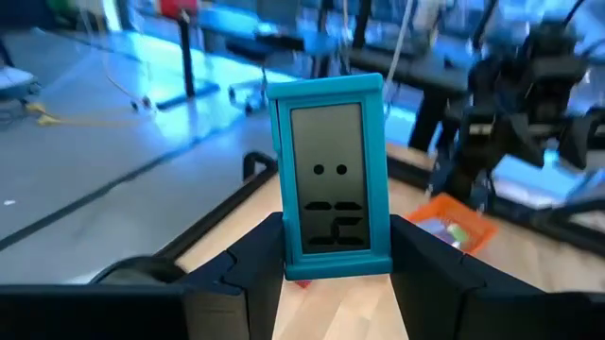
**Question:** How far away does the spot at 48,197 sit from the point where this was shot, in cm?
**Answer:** About 168.5 cm from the camera.

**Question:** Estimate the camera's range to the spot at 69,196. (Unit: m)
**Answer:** I'd say 1.711 m.

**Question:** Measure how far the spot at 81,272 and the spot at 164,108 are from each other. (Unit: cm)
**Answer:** About 174.1 cm, straight-line.

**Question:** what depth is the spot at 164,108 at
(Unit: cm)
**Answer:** It's about 272.4 cm away.

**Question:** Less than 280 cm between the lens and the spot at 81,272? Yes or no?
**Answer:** Yes

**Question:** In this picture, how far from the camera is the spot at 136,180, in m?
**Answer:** Looks like 1.890 m.

